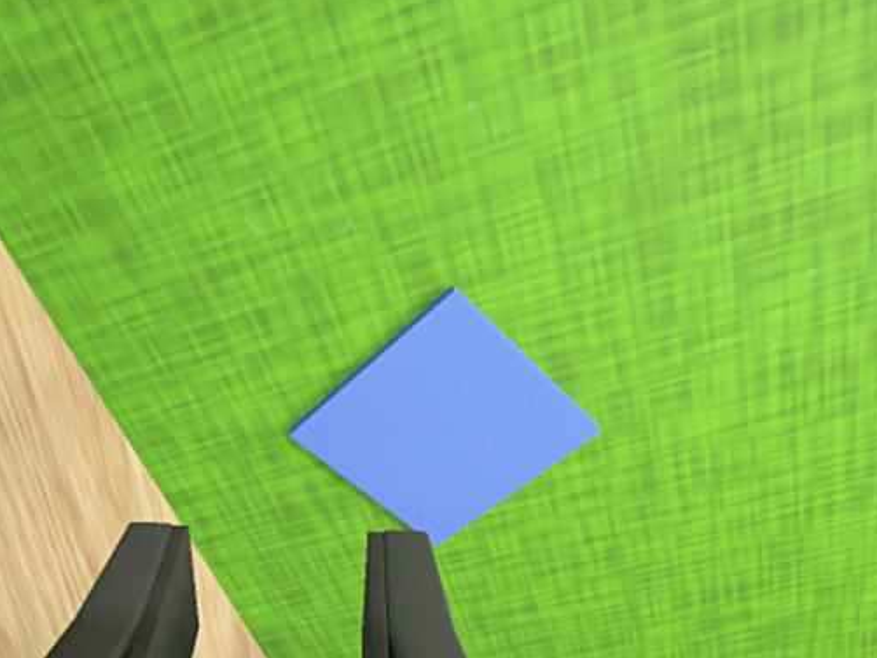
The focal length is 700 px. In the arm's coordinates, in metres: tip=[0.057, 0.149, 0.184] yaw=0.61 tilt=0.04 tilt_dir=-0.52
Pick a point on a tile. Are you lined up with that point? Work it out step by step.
Tile: at (444, 419)
Going straight down, the gripper lands at: (307, 322)
Error right in the picture ~ 0.042 m
Error up in the picture ~ -0.029 m
Picture right, in the arm's axes = (cos(yaw), sin(yaw)) = (cos(0.61), sin(0.61)) = (0.820, 0.573)
Picture up, in the arm's axes = (-sin(yaw), cos(yaw)) = (-0.573, 0.820)
Move = error right * picture right + error up * picture up = 0.042 * (0.820, 0.573) + (-0.029) * (-0.573, 0.820) = (0.051, 0.000) m
New position = tip + move = (0.057, 0.149) + (0.051, 0.000) = (0.108, 0.149) m
Distance to move = sqrt(0.051**2 + 0.000**2) = 0.051 m
Lined up (within 0.02 m)? 0.051 >= 0.02, so no
